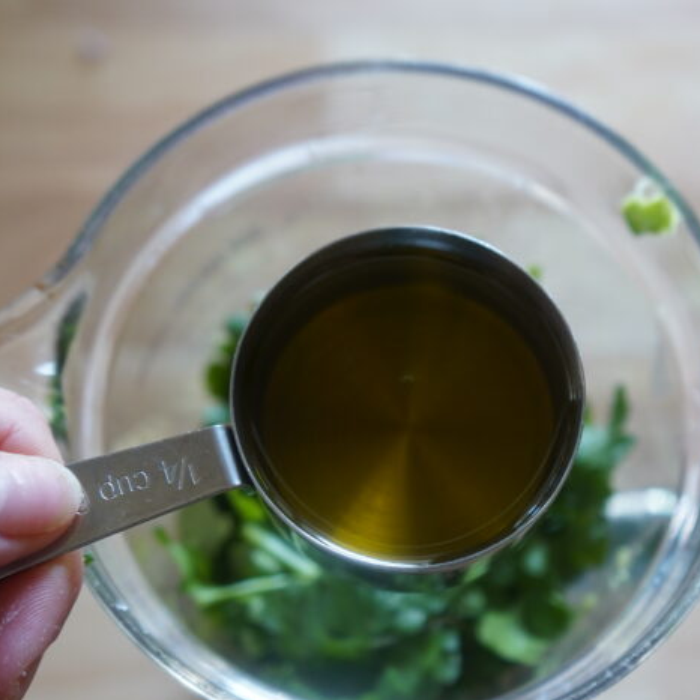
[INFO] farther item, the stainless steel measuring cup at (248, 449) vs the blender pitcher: the blender pitcher
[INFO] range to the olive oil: 0.245 metres
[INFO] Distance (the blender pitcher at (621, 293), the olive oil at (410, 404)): 0.065 metres
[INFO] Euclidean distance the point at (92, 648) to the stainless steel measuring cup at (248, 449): 0.094 metres
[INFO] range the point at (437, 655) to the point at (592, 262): 0.088 metres
